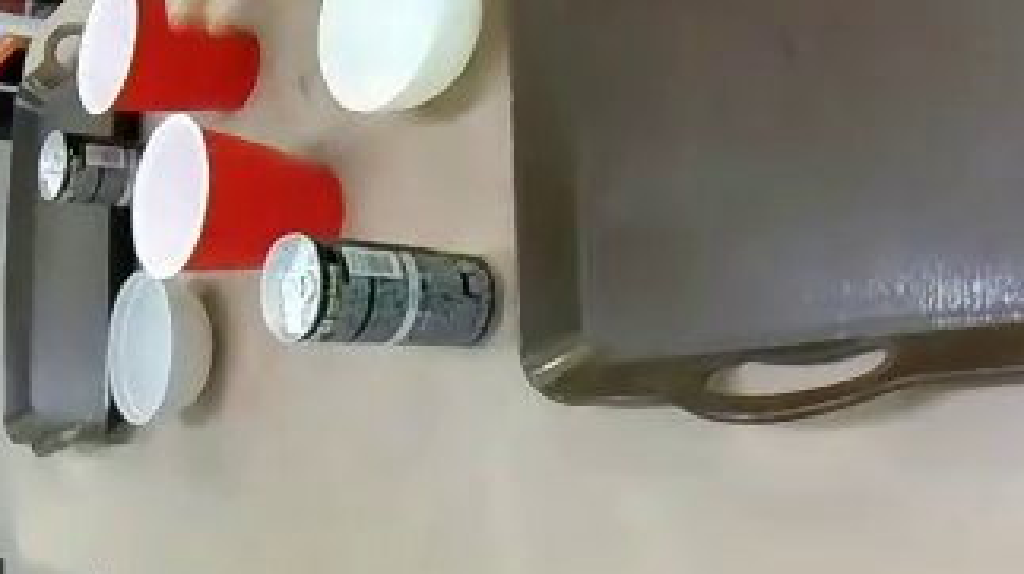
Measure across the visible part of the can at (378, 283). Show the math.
True span ≈ 4.8 cm
Edge pixels: (376, 344), (380, 246)
Apparent span = √((380 - 376)² + (344 - 246)²) = 98 px
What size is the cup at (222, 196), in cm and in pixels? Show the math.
True span ≈ 13.1 cm
Edge pixels: (134, 196), (343, 196)
Apparent span = 343 - 134 = 209 px
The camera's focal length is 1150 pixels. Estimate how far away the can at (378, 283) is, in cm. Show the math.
Depth = focal length × true span / apparent span = 1150 × 4.8 / 98 = 56.3 cm
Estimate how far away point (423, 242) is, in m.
0.649
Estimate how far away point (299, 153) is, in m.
0.756
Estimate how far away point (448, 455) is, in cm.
62.9
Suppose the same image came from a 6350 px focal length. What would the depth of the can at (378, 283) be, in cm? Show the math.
Depth = focal length × true span / apparent span = 6350 × 4.8 / 98 = 311.0 cm
